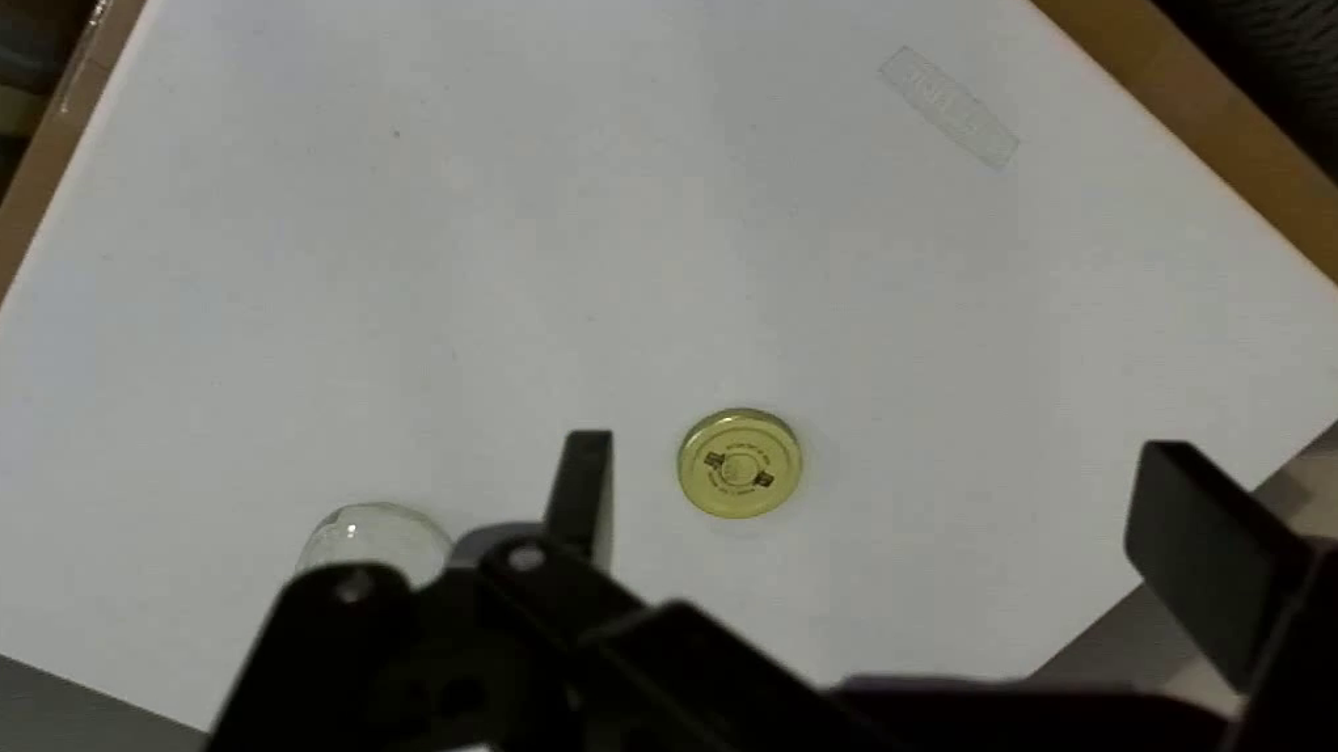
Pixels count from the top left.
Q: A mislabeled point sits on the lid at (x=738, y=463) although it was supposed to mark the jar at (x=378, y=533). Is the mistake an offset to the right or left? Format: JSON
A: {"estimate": "right"}
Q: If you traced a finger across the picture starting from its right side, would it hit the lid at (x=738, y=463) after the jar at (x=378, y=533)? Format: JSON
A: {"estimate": "no"}
